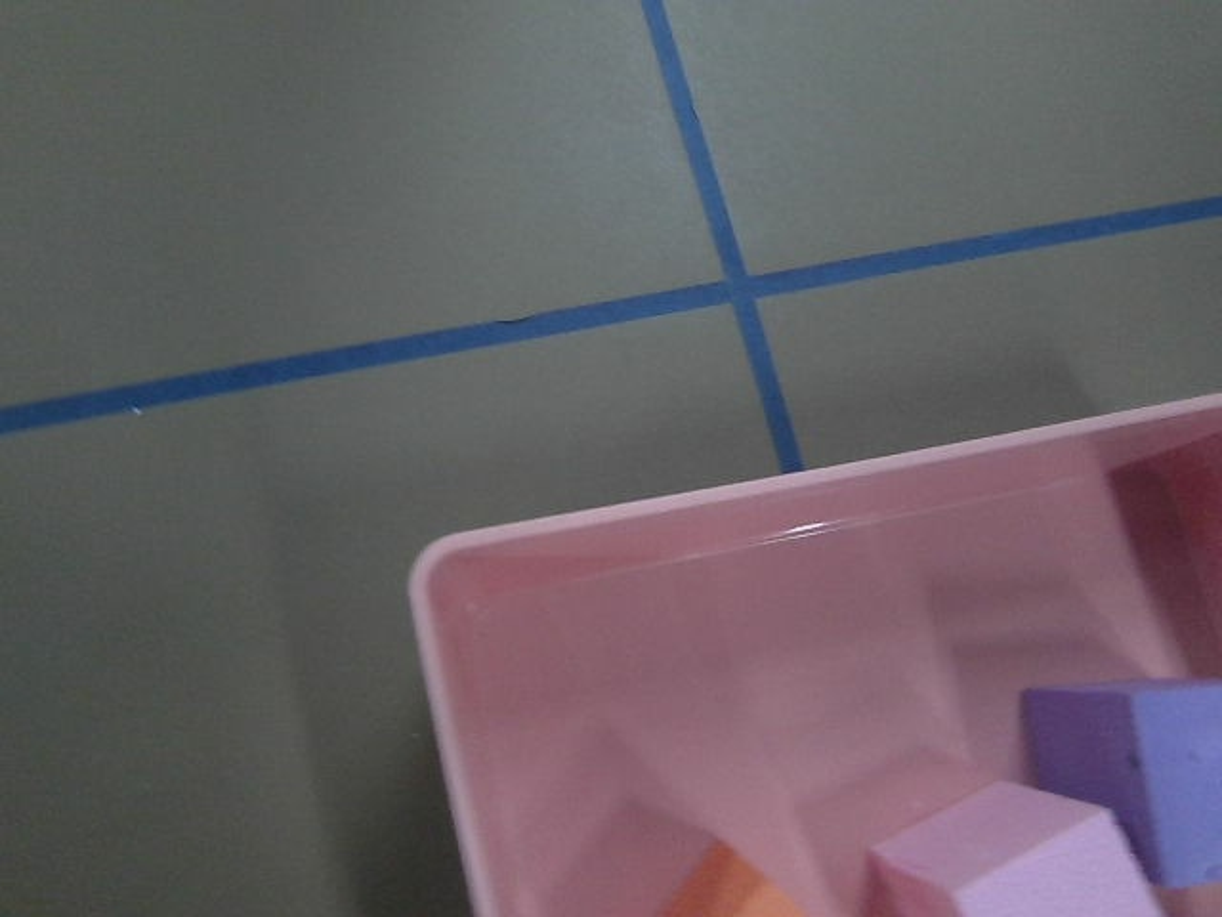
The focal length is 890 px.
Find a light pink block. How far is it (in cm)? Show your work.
Position in the image: (1012, 851)
Edges: (873, 850), (1127, 850)
Size in pixels = 1127 - 873 = 254 px
True size ≈ 8.3 cm
Depth = focal length × true size / size in pixels = 890 × 8.3 / 254 = 29.1 cm
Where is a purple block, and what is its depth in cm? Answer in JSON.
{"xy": [1127, 746], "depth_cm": 29.5}
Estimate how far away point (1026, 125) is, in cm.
40.8
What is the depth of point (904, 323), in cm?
38.1
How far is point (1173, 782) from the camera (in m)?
0.286
